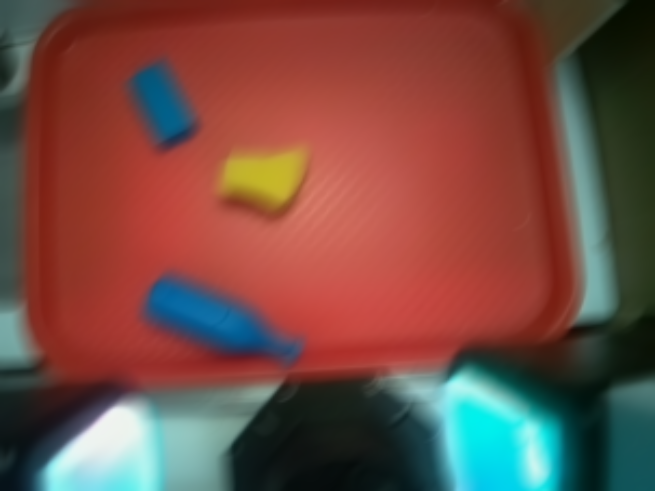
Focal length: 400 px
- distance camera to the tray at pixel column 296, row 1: 30.3 cm.
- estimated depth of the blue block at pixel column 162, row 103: 28.7 cm.
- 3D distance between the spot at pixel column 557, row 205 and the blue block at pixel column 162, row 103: 29.9 cm.
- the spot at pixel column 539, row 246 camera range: 30.0 cm.
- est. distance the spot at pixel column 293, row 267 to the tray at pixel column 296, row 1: 20.4 cm.
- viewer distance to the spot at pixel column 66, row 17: 28.7 cm.
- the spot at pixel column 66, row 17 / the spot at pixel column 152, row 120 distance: 11.6 cm.
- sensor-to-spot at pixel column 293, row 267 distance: 28.5 cm.
